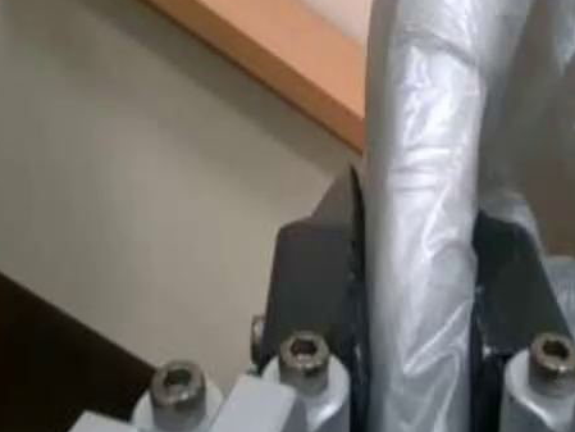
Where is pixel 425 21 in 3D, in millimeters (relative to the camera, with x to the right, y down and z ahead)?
(25, -27, 112)

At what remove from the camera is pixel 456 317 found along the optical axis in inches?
3.88

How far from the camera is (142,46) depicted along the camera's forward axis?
0.337 metres

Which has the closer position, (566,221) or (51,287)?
(566,221)

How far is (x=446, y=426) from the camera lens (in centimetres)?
9.5

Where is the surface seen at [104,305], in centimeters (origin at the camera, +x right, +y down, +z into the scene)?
(-10.6, 3.9, 37.4)

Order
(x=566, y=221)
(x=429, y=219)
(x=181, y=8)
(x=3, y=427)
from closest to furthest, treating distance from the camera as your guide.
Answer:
(x=429, y=219), (x=566, y=221), (x=181, y=8), (x=3, y=427)

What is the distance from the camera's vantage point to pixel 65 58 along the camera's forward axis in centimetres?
34.2

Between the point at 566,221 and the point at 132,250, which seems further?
the point at 132,250

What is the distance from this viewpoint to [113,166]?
0.354 meters

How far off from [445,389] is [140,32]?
0.276 m

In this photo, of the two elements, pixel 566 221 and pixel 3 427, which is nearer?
pixel 566 221

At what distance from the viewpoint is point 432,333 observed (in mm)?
97

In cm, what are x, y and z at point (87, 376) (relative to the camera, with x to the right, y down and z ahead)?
(-21.3, 12.9, 69.3)

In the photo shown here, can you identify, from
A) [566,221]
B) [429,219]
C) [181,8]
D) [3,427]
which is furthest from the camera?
[3,427]

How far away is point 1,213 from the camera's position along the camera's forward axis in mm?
366

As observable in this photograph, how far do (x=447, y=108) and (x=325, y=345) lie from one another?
40 mm

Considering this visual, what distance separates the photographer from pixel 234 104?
0.340 m

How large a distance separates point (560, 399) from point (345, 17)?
0.584 meters

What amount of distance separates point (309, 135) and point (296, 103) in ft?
0.051

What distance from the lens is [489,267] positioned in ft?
0.362

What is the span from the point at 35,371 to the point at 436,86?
631 millimetres
